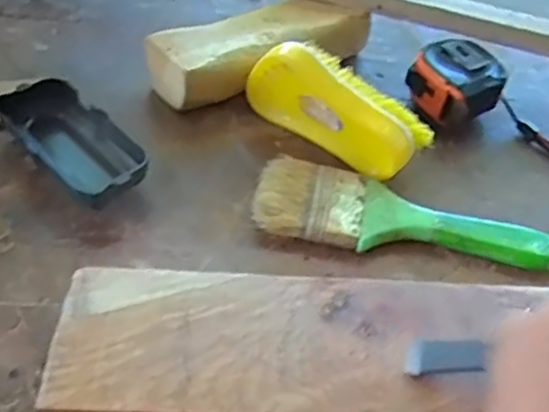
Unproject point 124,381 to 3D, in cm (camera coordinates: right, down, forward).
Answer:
(-6.9, 8.1, 30.5)

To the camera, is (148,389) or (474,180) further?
(474,180)

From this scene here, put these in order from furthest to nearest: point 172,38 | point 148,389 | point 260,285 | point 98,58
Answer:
point 98,58 → point 172,38 → point 260,285 → point 148,389

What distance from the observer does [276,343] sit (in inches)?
12.81

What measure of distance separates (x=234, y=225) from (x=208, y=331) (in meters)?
0.097

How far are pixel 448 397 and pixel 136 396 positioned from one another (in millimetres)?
144

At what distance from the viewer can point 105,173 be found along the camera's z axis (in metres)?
0.420

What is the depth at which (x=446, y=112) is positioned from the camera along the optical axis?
1.586 feet

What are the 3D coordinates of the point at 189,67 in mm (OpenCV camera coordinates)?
(-57, -93, 446)

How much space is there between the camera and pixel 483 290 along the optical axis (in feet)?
1.176

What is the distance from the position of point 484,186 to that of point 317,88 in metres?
0.133

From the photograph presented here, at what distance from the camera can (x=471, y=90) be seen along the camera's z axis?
47.0 centimetres

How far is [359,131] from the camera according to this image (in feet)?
1.422

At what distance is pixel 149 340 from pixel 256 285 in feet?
0.203

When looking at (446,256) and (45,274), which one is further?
(446,256)

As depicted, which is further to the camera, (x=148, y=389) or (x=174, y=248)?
(x=174, y=248)

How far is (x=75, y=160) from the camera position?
425 millimetres

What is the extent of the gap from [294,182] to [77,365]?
0.573 feet

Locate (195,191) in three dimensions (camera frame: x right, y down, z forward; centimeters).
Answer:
(-5.0, -0.9, 42.5)

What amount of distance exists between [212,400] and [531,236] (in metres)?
0.226

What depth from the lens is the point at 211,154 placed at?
1.463 ft

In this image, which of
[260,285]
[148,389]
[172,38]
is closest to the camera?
[148,389]

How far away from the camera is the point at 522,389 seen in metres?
0.275
